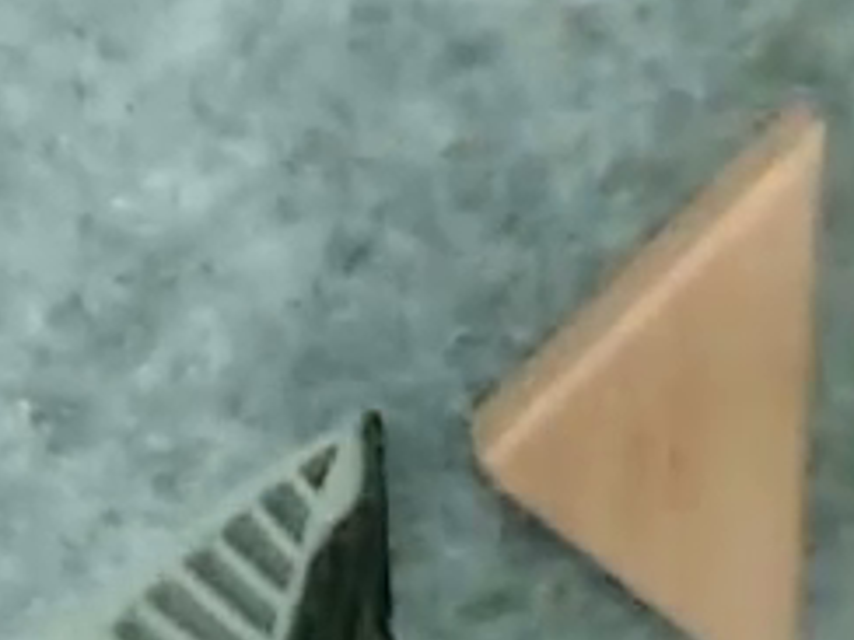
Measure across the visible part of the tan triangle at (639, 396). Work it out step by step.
Physical size ≈ 2.4 cm
Edge pixels: (493, 389), (811, 406)
Size in the image = √((811 - 493)² + (406 - 389)²) = 318 px
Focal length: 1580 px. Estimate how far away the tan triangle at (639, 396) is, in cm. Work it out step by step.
Depth = focal length × physical size / size in the image = 1580 × 2.4 / 318 = 11.9 cm
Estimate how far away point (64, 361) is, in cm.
11.6
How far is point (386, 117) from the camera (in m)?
0.112
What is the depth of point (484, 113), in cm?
11.3
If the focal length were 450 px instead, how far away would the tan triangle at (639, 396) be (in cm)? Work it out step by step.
Depth = focal length × physical size / size in the image = 450 × 2.4 / 318 = 3.4 cm
